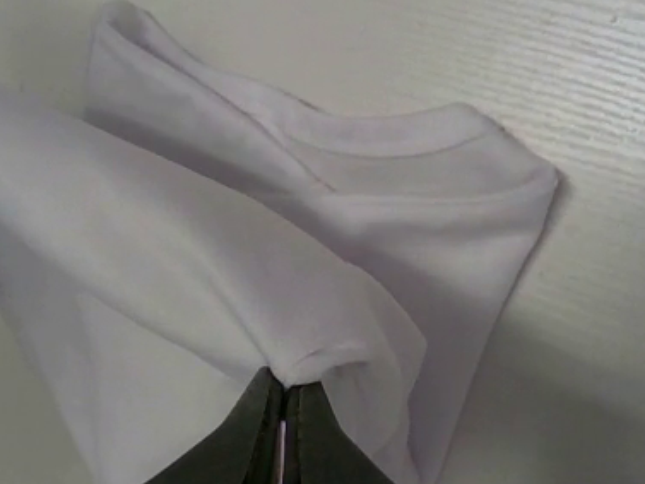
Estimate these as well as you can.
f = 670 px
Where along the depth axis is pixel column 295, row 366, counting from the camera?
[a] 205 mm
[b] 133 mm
[b]
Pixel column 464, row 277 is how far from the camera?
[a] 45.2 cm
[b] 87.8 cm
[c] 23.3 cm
[c]
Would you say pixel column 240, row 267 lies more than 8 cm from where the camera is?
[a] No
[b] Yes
[b]
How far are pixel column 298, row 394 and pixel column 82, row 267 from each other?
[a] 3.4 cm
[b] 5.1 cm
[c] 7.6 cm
[c]
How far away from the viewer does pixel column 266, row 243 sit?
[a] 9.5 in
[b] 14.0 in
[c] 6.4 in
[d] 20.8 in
[c]
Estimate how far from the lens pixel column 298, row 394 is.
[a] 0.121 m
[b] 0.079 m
[a]
